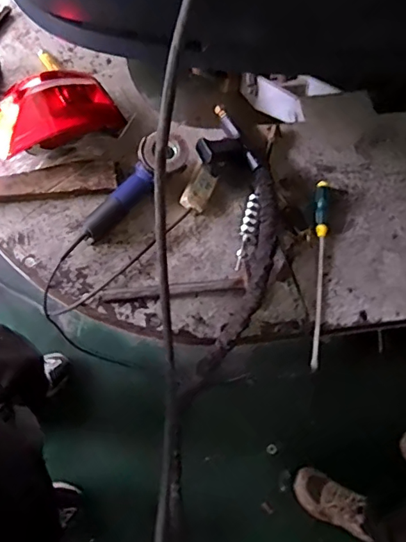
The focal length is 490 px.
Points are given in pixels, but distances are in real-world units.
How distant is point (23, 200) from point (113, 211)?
0.681 ft

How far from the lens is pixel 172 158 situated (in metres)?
1.01

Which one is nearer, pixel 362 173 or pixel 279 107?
pixel 362 173

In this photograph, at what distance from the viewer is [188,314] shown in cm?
103.4

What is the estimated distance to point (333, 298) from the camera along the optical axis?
1.09 metres

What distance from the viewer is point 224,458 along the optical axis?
1468 millimetres

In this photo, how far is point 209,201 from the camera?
110.0cm

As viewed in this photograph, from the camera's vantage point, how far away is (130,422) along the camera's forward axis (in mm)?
1397

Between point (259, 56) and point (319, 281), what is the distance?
0.50 metres

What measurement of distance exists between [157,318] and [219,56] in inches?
21.13

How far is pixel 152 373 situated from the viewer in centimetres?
147.7

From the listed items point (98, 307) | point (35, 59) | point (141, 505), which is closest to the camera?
point (98, 307)

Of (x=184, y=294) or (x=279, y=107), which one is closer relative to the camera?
(x=184, y=294)

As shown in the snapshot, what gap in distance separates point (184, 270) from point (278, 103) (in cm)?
67.4

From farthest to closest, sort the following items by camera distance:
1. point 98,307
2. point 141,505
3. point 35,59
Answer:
point 141,505 → point 35,59 → point 98,307

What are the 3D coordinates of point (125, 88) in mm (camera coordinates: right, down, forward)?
(-190, -451, 1153)

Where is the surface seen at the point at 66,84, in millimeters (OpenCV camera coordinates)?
(-299, -413, 1019)

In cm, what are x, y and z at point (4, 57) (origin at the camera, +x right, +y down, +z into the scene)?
(-49.6, -53.7, 112.8)

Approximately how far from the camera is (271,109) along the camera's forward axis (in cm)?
145.5

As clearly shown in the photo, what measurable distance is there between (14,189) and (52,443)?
74.7 cm

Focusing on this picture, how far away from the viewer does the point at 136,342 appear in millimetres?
1507

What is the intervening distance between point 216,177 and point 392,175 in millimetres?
422

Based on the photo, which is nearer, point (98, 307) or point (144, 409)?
point (98, 307)
